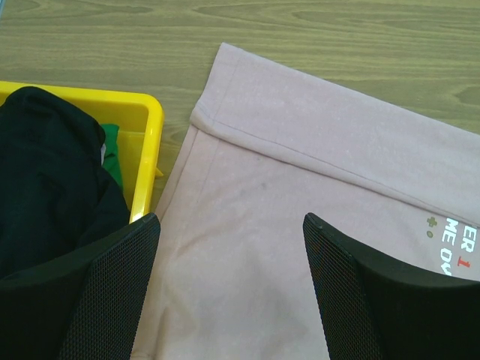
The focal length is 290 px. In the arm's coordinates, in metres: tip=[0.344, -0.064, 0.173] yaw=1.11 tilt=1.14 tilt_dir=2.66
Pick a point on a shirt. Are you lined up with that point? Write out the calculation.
Shirt: pixel (262, 127)
Where the gripper would land if lowered vertically: (228, 241)
Offset right in the picture ≈ 0.036 m
Offset up in the picture ≈ 0.123 m
Picture right, in the arm's axes = (cos(yaw), sin(yaw)) = (cos(1.11), sin(1.11)) = (0.445, 0.896)
Picture up, in the arm's axes = (-sin(yaw), cos(yaw)) = (-0.896, 0.445)
Move = offset right · picture right + offset up · picture up = 0.036 · (0.445, 0.896) + 0.123 · (-0.896, 0.445) = (-0.094, 0.087) m
Goal = tip + move = (0.344, -0.064) + (-0.094, 0.087) = (0.250, 0.023) m
Distance to move = √((-0.094)² + 0.087²) = 0.128 m
Lined up (within 0.02 m)? 0.128 ≥ 0.02, so no
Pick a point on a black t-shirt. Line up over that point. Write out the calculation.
Black t-shirt: pixel (45, 180)
Where the gripper would land if lowered vertically: (228, 241)
Offset right in the picture ≈ -0.139 m
Offset up in the picture ≈ 0.039 m
Picture right, in the arm's axes = (cos(yaw), sin(yaw)) = (cos(1.11), sin(1.11)) = (0.445, 0.896)
Picture up, in the arm's axes = (-sin(yaw), cos(yaw)) = (-0.896, 0.445)
Move = offset right · picture right + offset up · picture up = -0.139 · (0.445, 0.896) + 0.039 · (-0.896, 0.445) = (-0.097, -0.107) m
Goal = tip + move = (0.344, -0.064) + (-0.097, -0.107) = (0.247, -0.171) m
Distance to move = √((-0.097)² + (-0.107)²) = 0.144 m
Lined up to begin with (within 0.02 m)? 0.144 ≥ 0.02, so no
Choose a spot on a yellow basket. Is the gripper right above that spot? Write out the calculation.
Yellow basket: pixel (154, 127)
Where the gripper would land if lowered vertically: (228, 241)
Offset right in the picture ≈ -0.066 m
Offset up in the picture ≈ 0.093 m
Picture right, in the arm's axes = (cos(yaw), sin(yaw)) = (cos(1.11), sin(1.11)) = (0.445, 0.896)
Picture up, in the arm's axes = (-sin(yaw), cos(yaw)) = (-0.896, 0.445)
Move = offset right · picture right + offset up · picture up = -0.066 · (0.445, 0.896) + 0.093 · (-0.896, 0.445) = (-0.113, -0.018) m
Goal = tip + move = (0.344, -0.064) + (-0.113, -0.018) = (0.231, -0.082) m
Distance to move = √((-0.113)² + (-0.018)²) = 0.114 m
Lined up (within 0.02 m)? 0.114 ≥ 0.02, so no
